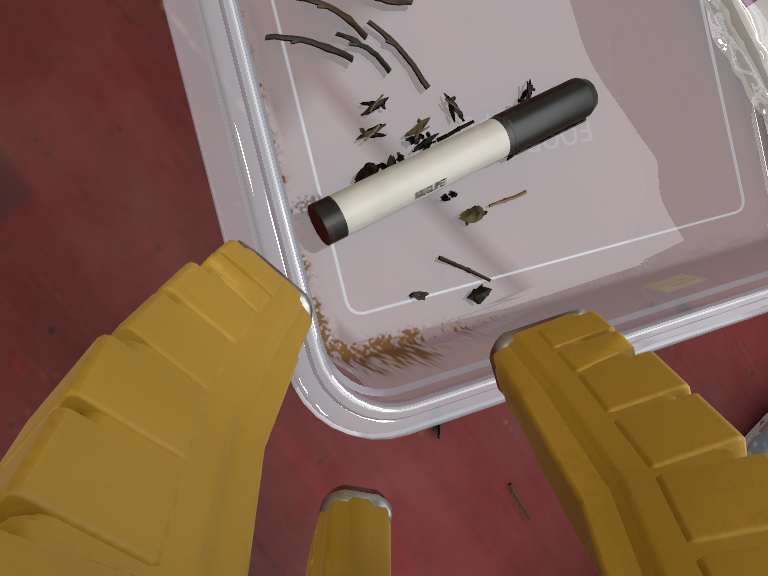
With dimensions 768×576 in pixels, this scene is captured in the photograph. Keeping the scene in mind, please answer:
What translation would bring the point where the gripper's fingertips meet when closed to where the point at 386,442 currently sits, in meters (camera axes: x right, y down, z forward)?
(0.001, 0.039, 0.138)

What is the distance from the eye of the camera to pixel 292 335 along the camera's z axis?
11.1 cm

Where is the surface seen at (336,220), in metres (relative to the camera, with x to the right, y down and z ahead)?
(-0.018, -0.025, 0.246)

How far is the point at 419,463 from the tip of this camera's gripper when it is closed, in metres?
0.15

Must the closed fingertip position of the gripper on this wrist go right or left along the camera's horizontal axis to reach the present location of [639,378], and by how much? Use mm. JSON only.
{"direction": "right", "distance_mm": 40}

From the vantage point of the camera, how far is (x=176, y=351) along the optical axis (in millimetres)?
81

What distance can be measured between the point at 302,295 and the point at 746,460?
7.6 centimetres

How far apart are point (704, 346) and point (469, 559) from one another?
155 mm

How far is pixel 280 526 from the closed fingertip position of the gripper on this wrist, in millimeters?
147

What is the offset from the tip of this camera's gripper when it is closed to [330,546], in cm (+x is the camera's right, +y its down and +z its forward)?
(-1.1, 2.7, -0.4)

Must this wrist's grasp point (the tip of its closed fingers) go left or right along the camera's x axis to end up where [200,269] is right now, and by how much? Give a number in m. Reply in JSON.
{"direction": "left", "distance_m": 0.028}

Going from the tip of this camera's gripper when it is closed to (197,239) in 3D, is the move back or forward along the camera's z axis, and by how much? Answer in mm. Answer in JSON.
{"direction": "forward", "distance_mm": 117}

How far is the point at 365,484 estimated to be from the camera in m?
0.27

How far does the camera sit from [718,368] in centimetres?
32.9

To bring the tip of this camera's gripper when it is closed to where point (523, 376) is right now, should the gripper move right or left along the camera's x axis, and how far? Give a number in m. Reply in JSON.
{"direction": "right", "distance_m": 0.024}

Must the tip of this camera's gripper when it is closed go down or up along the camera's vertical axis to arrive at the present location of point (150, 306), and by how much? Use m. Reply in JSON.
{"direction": "up", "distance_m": 0.022}

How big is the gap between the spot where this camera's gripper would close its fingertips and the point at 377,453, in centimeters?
14.4

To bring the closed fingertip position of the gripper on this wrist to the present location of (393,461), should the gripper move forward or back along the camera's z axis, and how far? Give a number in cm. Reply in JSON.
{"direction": "forward", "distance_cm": 13.9}

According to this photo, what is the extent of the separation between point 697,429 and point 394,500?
199 millimetres

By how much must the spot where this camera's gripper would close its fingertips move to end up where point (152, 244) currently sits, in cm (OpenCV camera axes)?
(-8.6, -4.0, 11.2)
